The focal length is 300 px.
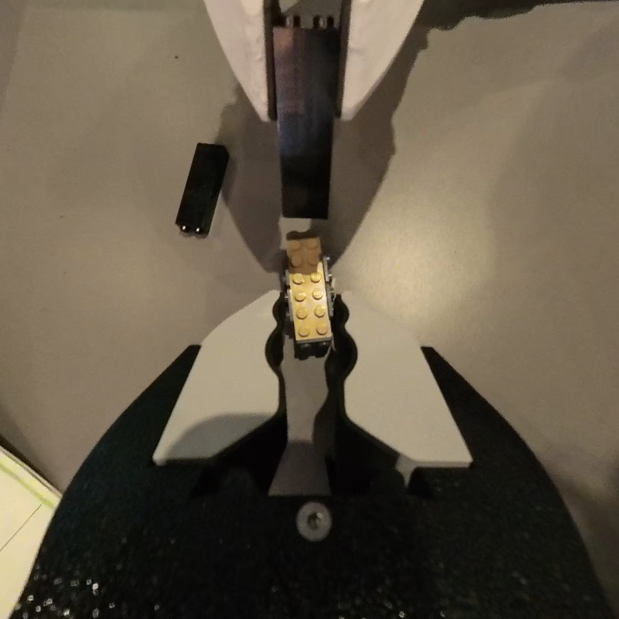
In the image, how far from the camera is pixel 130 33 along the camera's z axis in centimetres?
19.6

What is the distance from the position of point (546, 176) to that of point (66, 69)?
29.4cm

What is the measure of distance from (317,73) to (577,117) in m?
0.157

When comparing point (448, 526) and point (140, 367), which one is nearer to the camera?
point (448, 526)

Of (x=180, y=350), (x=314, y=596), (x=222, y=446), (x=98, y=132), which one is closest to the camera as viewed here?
(x=314, y=596)

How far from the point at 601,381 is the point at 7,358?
295 mm

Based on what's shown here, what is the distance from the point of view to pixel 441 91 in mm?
163

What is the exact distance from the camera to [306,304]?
0.434 feet

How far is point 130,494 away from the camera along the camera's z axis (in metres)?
0.056

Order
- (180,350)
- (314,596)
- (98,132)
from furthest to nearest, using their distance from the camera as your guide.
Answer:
(98,132)
(180,350)
(314,596)

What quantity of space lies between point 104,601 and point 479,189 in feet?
0.617

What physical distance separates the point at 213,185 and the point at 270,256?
49mm

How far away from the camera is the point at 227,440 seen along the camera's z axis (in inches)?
2.58

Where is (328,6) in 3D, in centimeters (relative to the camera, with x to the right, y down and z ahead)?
(1.1, -18.2, 18.2)

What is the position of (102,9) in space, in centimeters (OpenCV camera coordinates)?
(-13.8, -20.0, 20.2)

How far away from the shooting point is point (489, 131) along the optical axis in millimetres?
155

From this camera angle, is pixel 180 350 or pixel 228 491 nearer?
pixel 228 491

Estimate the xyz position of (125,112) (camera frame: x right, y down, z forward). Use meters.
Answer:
(-0.113, -0.121, 0.185)

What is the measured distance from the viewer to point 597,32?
6.24 inches

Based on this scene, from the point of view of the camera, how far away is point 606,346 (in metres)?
0.130

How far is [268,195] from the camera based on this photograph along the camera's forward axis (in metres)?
0.163

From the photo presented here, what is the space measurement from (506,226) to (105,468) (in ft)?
0.586
